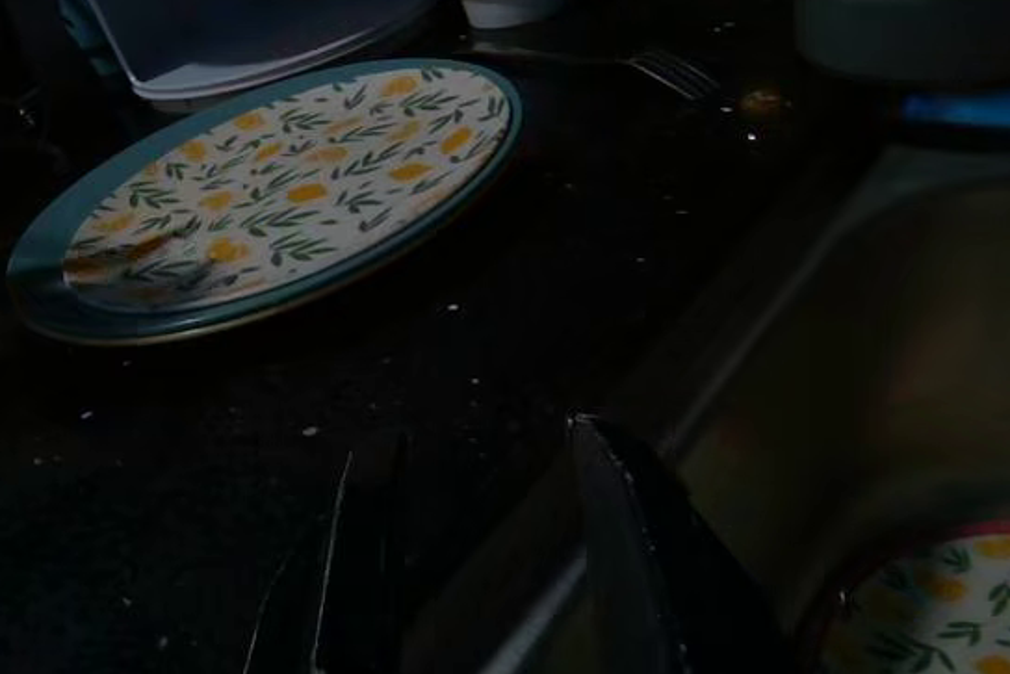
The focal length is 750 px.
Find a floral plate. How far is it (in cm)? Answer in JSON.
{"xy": [292, 188], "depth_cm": 31.5}
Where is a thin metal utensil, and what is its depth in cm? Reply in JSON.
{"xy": [660, 64], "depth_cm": 35.1}
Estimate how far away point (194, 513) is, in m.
0.189
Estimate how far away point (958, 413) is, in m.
0.330
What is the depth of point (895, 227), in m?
0.296
